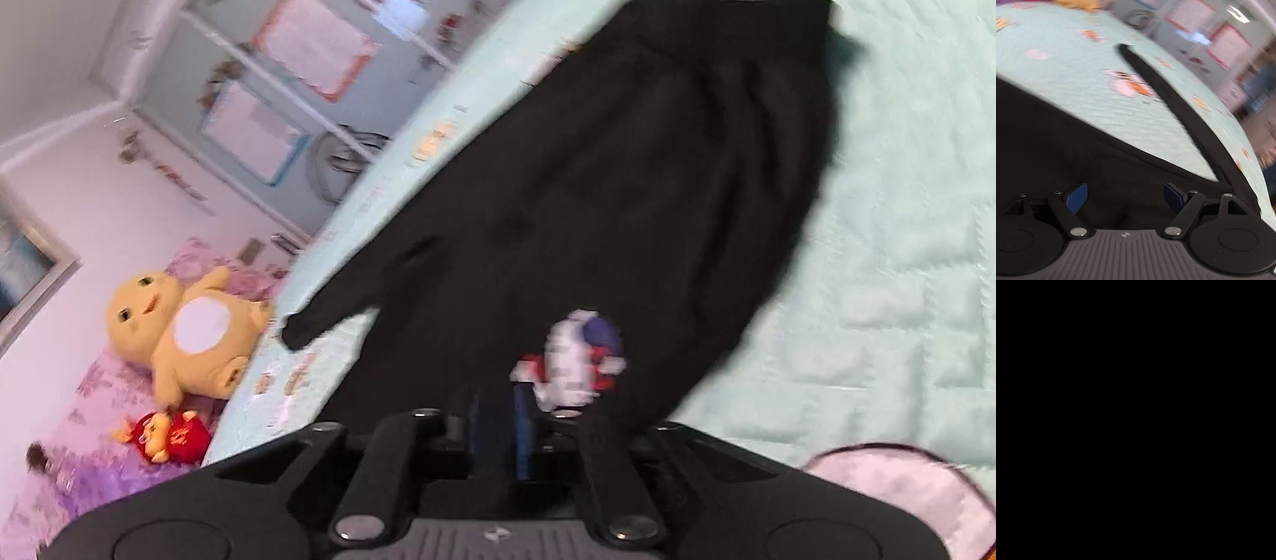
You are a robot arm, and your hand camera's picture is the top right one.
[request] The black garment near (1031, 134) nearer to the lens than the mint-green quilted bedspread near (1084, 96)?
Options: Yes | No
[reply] Yes
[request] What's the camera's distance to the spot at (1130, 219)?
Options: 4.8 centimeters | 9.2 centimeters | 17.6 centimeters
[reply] 17.6 centimeters
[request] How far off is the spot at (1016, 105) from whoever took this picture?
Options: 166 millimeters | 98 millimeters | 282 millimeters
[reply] 166 millimeters
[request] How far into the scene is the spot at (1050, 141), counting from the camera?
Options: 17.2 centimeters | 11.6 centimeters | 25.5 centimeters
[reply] 17.2 centimeters
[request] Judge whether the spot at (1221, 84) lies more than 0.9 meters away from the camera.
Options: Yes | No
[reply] Yes
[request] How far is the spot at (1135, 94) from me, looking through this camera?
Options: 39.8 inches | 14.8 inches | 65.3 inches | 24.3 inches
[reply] 14.8 inches
